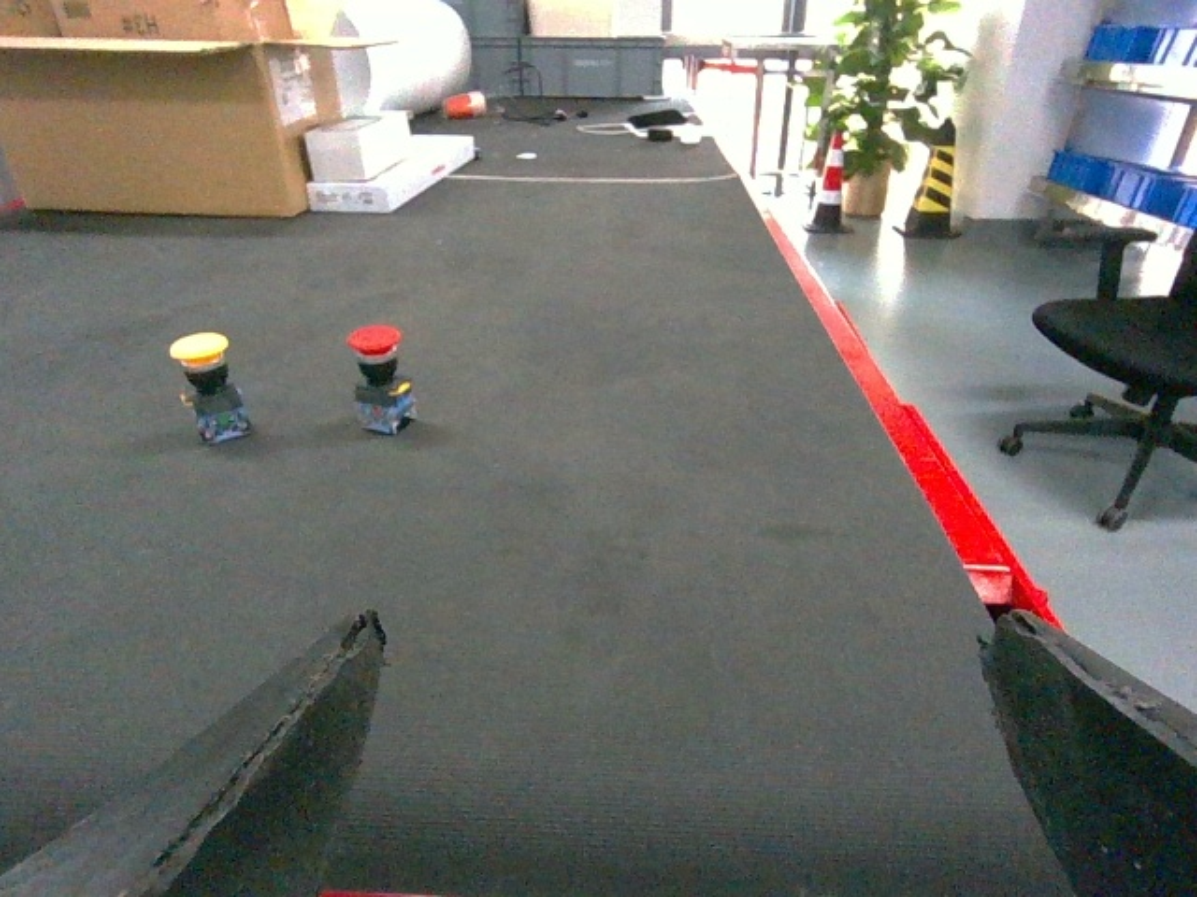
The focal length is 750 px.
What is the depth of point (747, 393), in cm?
67.8
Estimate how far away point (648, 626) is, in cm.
41.4
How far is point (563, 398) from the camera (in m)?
0.657
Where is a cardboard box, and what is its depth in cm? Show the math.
Location: (356, 148)
Opposite edges: (355, 119), (364, 180)
Size in the image = √((364 − 355)² + (180 − 119)²) = 62 px
True size ≈ 9.7 cm
Depth = focal length × true size / size in the image = 750 × 9.7 / 62 = 117.3 cm
